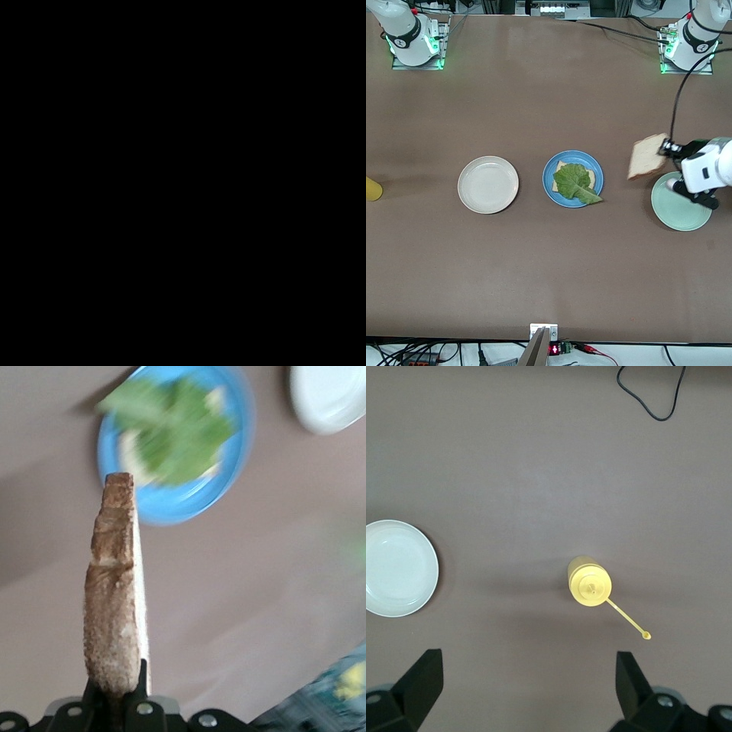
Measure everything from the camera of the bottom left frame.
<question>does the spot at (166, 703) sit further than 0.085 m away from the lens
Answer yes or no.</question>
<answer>yes</answer>
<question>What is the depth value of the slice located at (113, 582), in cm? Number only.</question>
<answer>13.0</answer>
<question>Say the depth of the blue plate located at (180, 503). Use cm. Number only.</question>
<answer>49.4</answer>
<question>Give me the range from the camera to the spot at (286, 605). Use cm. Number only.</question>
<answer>76.4</answer>
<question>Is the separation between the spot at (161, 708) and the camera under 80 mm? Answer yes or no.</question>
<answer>no</answer>
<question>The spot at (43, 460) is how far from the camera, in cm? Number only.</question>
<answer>38.7</answer>
